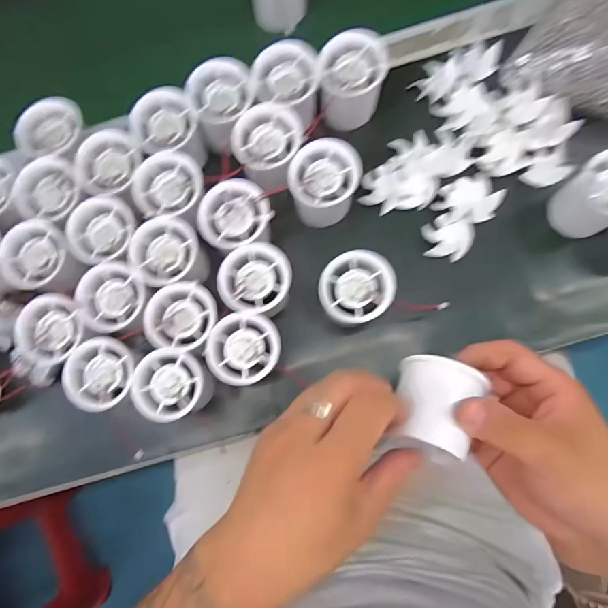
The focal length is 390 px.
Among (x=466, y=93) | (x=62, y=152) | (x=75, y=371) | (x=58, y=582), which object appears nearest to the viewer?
(x=75, y=371)

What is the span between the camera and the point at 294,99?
0.362 m

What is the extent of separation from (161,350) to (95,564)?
959mm

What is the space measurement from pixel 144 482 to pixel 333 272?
0.916 meters

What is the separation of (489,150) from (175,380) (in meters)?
0.343

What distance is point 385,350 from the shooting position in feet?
1.172

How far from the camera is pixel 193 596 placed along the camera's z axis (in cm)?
20.5

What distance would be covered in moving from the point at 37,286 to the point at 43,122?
150 mm

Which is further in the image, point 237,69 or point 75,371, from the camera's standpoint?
point 237,69

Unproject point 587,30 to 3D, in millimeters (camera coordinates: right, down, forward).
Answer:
(236, -225, 365)

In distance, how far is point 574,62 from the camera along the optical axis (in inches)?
14.56

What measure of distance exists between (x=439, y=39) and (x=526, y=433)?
397 millimetres

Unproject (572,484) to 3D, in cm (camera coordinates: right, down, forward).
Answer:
(14.8, 10.1, 21.2)

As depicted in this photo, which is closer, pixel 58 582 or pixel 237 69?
pixel 237 69

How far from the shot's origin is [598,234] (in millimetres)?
370

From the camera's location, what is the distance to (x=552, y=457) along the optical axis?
0.211 metres

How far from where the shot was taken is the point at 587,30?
0.364m

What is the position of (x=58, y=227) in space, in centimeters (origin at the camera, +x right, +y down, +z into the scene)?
(-21.5, -6.4, 34.0)

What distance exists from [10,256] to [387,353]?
341 millimetres

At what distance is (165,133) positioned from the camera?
1.165 feet

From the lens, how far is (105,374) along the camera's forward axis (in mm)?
317

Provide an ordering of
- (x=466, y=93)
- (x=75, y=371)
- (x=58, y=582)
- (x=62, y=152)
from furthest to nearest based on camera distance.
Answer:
(x=58, y=582), (x=466, y=93), (x=62, y=152), (x=75, y=371)
